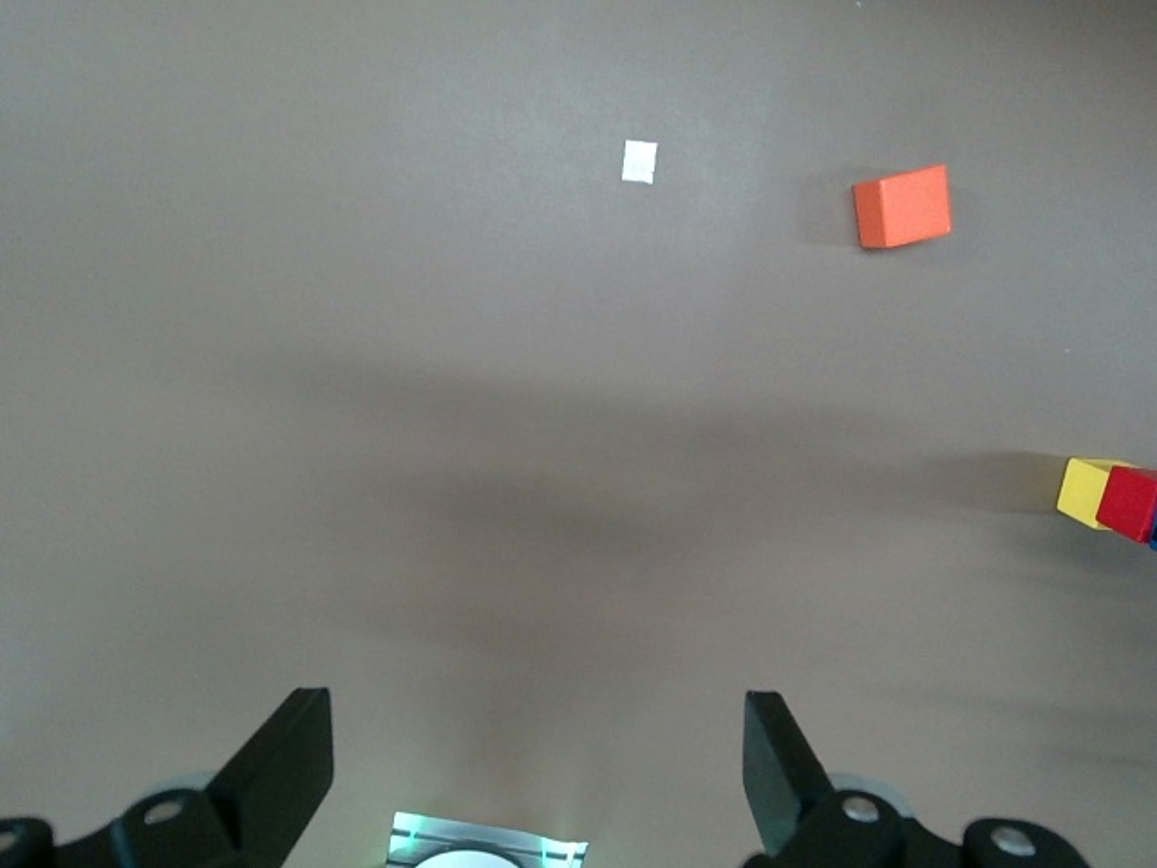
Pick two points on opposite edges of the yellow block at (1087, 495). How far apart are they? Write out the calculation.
Real size ≈ 5.5 cm
Endpoints: (1077, 519), (1103, 459)
Apparent size = √((1103 − 1077)² + (519 − 459)²) = 65 px
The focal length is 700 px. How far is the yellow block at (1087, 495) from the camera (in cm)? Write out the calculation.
Distance from the camera = focal length × real size ÷ apparent size = 700 × 5.5 ÷ 65 = 59.2 cm
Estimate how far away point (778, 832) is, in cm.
12.3
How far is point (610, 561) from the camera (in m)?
0.625
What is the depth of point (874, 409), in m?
0.593
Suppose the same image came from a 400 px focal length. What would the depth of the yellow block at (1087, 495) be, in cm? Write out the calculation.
Distance from the camera = focal length × real size ÷ apparent size = 400 × 5.5 ÷ 65 = 33.8 cm
